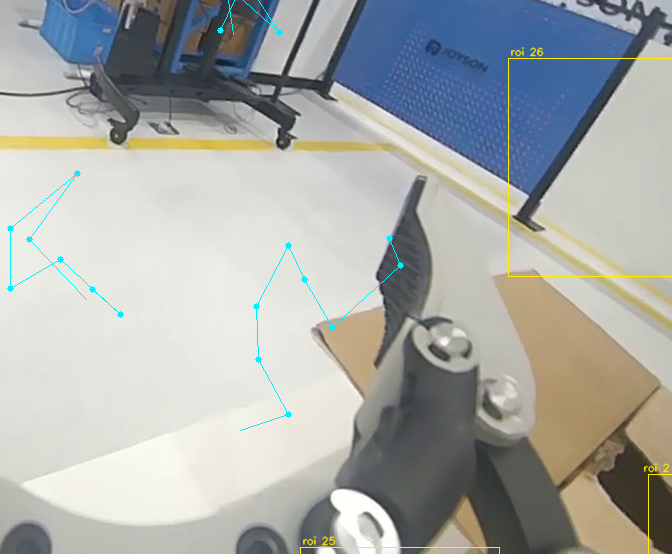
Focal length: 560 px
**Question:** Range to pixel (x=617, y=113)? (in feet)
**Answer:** 9.7 ft, roughly.

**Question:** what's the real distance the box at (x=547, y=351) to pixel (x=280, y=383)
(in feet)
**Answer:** 3.5 ft or so.

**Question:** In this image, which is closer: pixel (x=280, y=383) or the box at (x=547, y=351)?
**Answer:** The box at (x=547, y=351) is closest.

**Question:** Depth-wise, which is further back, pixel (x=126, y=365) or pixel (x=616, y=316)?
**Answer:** pixel (x=616, y=316)

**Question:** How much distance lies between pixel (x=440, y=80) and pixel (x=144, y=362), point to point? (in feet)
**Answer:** roughly 9.1 ft

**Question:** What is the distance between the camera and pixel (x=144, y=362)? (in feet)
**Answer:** Its depth is about 4.2 ft.

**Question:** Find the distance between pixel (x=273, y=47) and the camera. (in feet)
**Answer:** Estimated at 10.8 ft.

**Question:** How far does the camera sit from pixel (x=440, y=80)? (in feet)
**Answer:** Looks like 11.4 ft.

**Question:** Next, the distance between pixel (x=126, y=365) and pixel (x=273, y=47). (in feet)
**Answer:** It comes to 8.5 ft.

